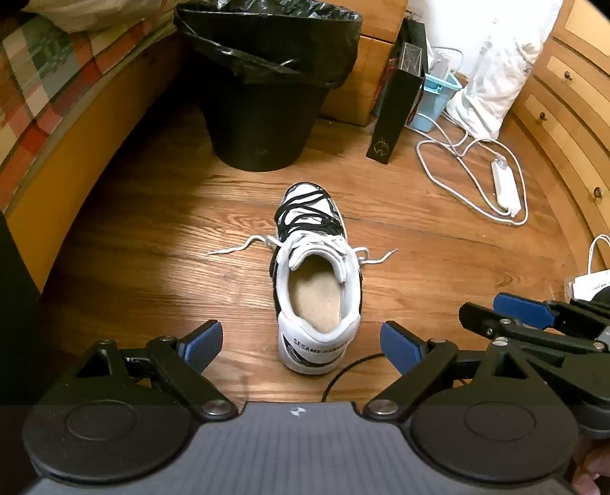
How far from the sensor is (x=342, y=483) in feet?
0.125

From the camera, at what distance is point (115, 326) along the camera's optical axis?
1.088 ft

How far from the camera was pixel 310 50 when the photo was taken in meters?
0.298

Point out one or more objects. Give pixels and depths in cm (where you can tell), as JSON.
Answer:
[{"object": "thin black cable", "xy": [332, 382]}, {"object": "tall black box", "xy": [397, 99], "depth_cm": 46.6}, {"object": "black lined bin", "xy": [267, 95], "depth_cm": 36.2}, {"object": "white bag", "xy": [500, 64], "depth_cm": 56.4}]

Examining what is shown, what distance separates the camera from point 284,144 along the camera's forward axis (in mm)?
479

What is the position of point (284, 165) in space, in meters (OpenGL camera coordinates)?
(-0.032, 0.176, -0.536)

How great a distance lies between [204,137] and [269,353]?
1.550 feet

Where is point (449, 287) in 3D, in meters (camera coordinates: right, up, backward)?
(0.262, -0.055, -0.453)

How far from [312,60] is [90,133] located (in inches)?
12.64

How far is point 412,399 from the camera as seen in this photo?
63 mm

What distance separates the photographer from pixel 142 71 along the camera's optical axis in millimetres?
368

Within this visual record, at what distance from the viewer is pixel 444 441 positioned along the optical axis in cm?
4.4

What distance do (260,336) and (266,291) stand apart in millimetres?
67

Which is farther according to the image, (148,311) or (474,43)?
(474,43)

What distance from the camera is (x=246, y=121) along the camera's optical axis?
41.1 cm

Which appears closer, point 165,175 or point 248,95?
point 248,95

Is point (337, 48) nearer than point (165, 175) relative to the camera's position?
Yes

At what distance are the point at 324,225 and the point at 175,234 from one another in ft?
0.789
